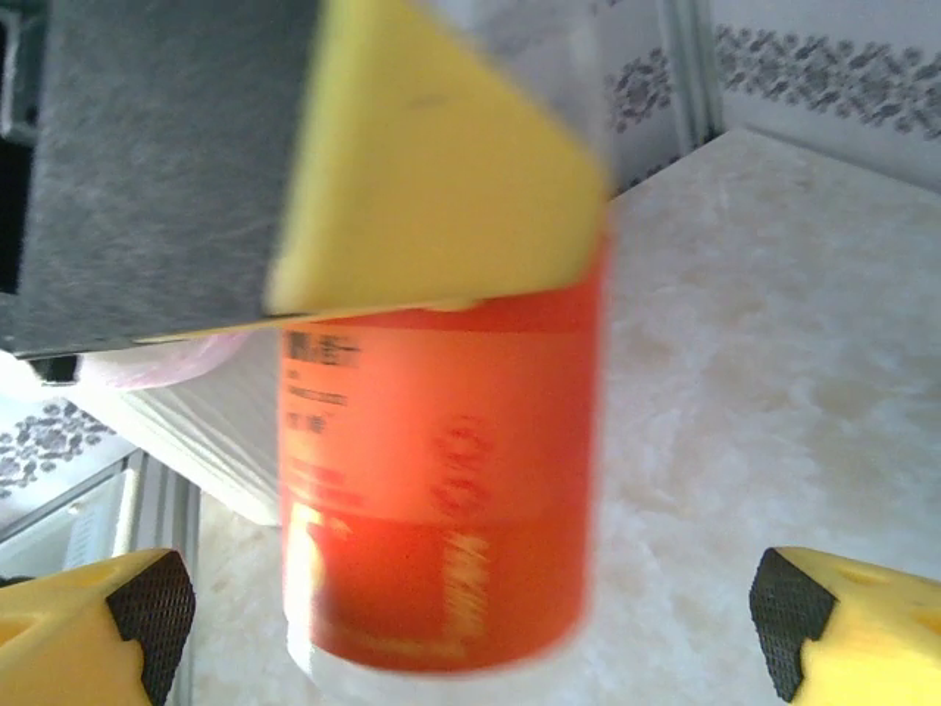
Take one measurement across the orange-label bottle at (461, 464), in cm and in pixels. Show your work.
True size ≈ 5.0 cm
Opposite edges: (281, 464), (591, 464)
Size in pixels = 591 − 281 = 310 px
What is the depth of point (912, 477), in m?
0.330
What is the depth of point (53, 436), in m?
0.641
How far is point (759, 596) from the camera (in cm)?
9.3
